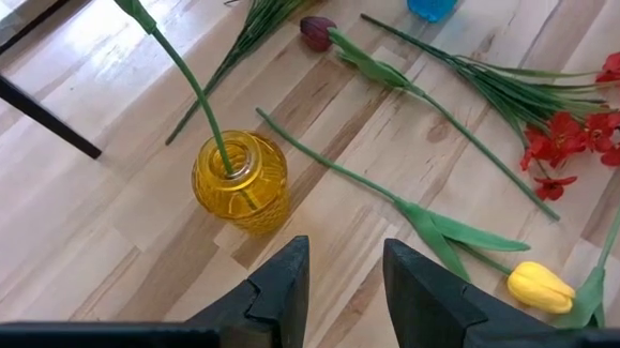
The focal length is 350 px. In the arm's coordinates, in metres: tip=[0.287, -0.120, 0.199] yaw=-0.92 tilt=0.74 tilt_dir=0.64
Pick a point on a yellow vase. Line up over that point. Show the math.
Yellow vase: pixel (240, 179)
Spot straight below the gripper: (331, 308)
Error right in the image ≈ -0.065 m
Error up in the image ≈ 0.078 m
Image right, in the arm's axes = (cos(yaw), sin(yaw)) = (cos(-0.92), sin(-0.92)) = (0.606, -0.796)
Image up, in the arm's axes = (-sin(yaw), cos(yaw)) = (0.796, 0.606)
Move = error right · image right + error up · image up = -0.065 · (0.606, -0.796) + 0.078 · (0.796, 0.606) = (0.023, 0.099) m
New position = tip + move = (0.287, -0.120) + (0.023, 0.099) = (0.310, -0.021) m
Length of the move = √(0.023² + 0.099²) = 0.102 m
Lined up to begin with (within 0.02 m)? 0.102 ≥ 0.02, so no
